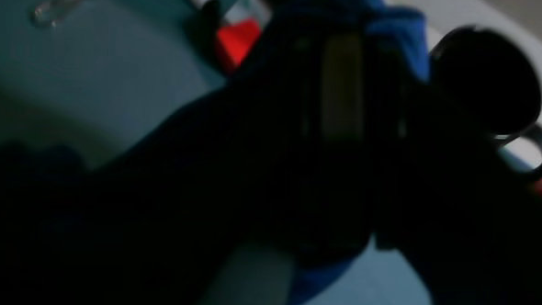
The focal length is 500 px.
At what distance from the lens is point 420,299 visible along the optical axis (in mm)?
363

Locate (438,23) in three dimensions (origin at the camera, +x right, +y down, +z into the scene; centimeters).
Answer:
(16.5, -12.7, 46.7)

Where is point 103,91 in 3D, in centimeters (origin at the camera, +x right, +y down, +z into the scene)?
(-11.8, -4.6, 38.8)

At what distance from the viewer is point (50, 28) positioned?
1.310ft

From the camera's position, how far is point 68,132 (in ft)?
1.23

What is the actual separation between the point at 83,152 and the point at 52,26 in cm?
10.4

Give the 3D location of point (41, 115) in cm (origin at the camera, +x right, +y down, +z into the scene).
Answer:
(-15.3, -2.7, 37.6)

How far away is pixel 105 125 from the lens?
1.245 feet

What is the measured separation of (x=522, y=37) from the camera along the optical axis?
1.537 feet

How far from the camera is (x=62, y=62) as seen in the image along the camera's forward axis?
0.39 metres

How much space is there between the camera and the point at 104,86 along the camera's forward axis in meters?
0.39

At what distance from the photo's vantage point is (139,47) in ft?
1.33

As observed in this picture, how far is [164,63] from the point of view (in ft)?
1.32
